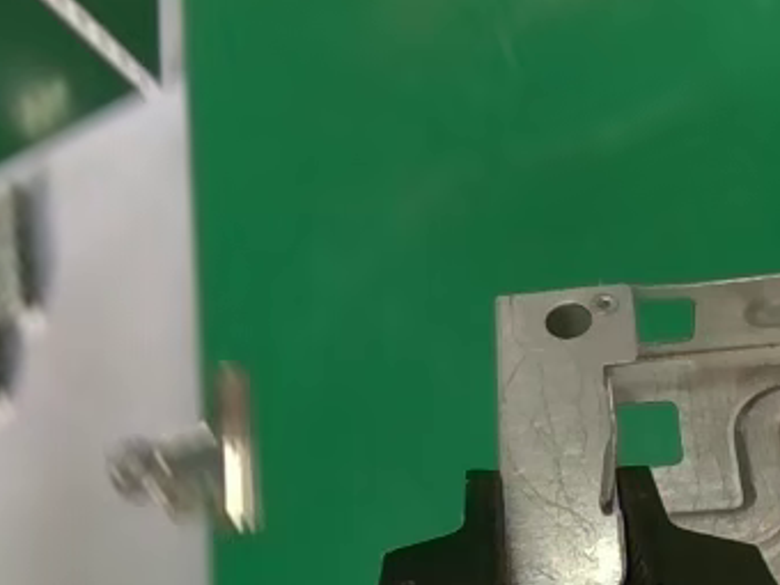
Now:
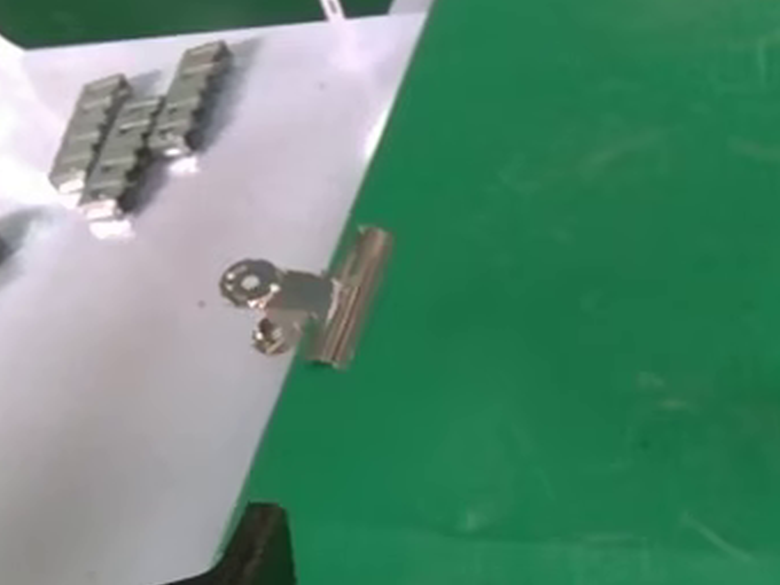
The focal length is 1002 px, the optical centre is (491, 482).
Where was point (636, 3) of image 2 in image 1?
[376, 29]
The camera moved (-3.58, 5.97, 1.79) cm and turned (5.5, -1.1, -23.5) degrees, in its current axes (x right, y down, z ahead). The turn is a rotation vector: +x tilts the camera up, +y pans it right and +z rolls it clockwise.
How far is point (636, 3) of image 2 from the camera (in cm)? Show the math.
In image 1: (376, 29)
Lens distortion: small
With the camera's turn undone = (376, 29) rotated by (-5.5, 1.1, 23.5) degrees = (563, 134)
Disparity in y = 134 - 3 = 131 px
Pixels from centre = 134 - 482 = -348 px
Depth = (focal length * move down - pixels from centre * move ahead) / disparity = (1002 * 5.97 - (-348) * 1.79) / 131 = (5981.94 - (-622.92)) / 131 = 6604.86 / 131 = 50.4 cm
